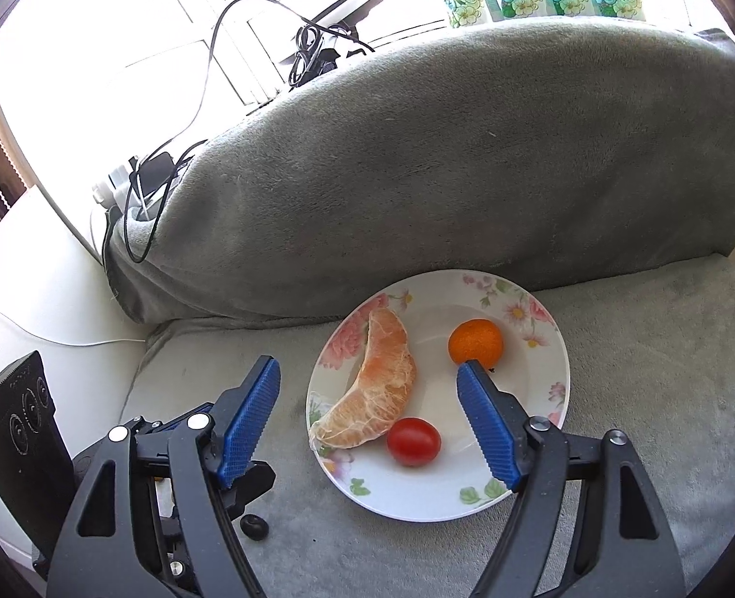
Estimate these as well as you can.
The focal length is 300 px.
Query: distance from camera to the pomelo segment at (378, 390)? Measure in centimetres. Return JSON.
Result: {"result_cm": 18.7}
Query: Work out how far the surface at (255, 93) is from the camera's viewpoint. Measure in centimetres. Return JSON.
Result: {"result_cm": 75.1}
Query: how far apart the pomelo segment at (378, 390) and the surface at (255, 93)
Measure in centimetres. Return JSON.
Result: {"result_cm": 98.9}
Query: When you look at this photo, can you tell me which of the two, the floral plate at (552, 400) or the surface at (392, 424), is positioned farther away from the camera that took it? Return JSON.
Result: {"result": "surface at (392, 424)"}
Query: Give me the depth of the surface at (134, 351). Measure in centimetres. Return JSON.
Result: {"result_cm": 41.8}
